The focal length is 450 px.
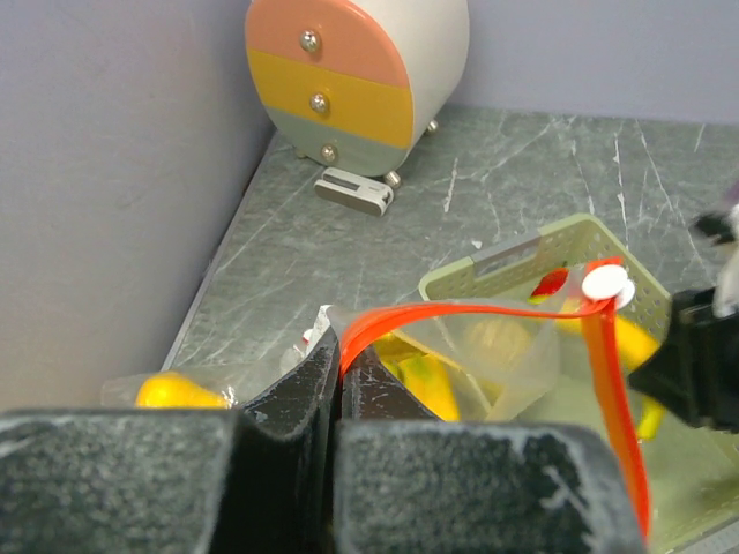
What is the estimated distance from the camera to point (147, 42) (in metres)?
0.450

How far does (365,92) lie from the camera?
1.632ft

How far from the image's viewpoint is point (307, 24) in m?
0.466

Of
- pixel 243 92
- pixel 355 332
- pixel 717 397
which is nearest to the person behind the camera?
pixel 355 332

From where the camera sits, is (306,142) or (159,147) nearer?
(159,147)

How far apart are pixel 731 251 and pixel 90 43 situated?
0.522 m

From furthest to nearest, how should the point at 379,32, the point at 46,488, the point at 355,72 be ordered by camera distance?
the point at 355,72 > the point at 379,32 > the point at 46,488

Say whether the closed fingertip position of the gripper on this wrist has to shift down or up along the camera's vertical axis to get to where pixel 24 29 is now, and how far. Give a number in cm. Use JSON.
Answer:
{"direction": "up", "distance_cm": 20.5}

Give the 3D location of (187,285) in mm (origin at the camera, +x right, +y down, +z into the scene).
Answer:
(-232, 7, 580)

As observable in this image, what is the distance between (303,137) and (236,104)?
11.3 centimetres

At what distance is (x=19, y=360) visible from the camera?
363mm

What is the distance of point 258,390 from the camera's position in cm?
48.8

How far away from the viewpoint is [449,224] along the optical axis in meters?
0.589

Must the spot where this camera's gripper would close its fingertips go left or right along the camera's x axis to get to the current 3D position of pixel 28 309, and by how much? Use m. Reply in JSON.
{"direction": "left", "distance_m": 0.279}

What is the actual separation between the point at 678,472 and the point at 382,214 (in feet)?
1.374

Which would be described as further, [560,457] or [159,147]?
[159,147]

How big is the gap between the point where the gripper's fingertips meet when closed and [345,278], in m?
0.410

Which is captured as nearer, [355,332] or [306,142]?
[355,332]

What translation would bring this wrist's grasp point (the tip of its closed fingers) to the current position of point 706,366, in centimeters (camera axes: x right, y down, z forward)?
(22.8, 4.0, 15.4)

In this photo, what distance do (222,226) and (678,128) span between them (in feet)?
2.211

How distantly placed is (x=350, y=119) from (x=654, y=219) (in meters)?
0.401

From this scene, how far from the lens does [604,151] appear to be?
2.090 feet

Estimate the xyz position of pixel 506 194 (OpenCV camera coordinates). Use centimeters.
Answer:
(18.6, -11.6, 61.0)

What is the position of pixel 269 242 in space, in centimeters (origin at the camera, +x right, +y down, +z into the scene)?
(-13.0, -4.9, 59.7)

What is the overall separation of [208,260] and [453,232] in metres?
0.332

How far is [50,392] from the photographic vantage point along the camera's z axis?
397mm

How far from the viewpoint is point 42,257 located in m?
0.370
